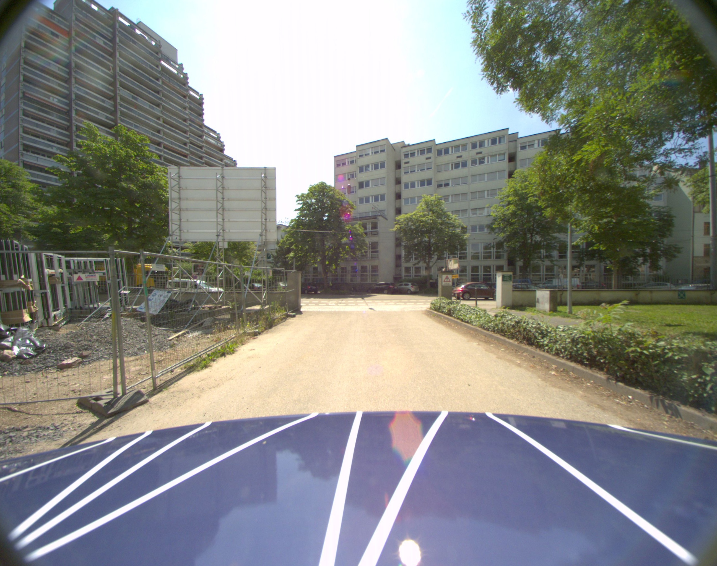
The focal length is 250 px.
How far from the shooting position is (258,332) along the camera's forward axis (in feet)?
26.0

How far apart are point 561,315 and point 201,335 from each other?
13.4m

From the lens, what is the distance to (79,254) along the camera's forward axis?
2991 centimetres

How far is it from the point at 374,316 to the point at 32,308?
10.9 meters

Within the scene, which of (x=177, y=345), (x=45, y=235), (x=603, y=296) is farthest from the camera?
(x=45, y=235)

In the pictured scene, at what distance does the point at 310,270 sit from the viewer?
45192 millimetres

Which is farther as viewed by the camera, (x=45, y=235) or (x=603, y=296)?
(x=45, y=235)

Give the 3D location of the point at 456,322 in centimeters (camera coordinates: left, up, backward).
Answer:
(-321, -123, -837)

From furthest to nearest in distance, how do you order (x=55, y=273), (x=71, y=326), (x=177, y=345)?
1. (x=71, y=326)
2. (x=55, y=273)
3. (x=177, y=345)

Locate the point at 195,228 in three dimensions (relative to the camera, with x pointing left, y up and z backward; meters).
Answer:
(7.71, 2.67, -11.78)

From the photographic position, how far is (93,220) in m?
14.9

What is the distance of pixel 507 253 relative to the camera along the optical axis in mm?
39777

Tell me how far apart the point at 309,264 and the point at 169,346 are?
30908 mm

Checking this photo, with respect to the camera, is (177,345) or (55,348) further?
(177,345)

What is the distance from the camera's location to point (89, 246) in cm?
3121

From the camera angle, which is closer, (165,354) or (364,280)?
(165,354)

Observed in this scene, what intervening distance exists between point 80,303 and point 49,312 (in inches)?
138

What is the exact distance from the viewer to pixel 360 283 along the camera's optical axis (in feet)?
131

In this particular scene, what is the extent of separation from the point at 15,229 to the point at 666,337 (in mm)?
32677

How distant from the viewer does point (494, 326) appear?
6.36 m

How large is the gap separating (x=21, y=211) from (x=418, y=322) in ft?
95.6

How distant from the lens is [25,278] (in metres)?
6.75

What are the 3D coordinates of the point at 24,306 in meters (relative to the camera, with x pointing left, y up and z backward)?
(8.51, -0.51, -6.39)
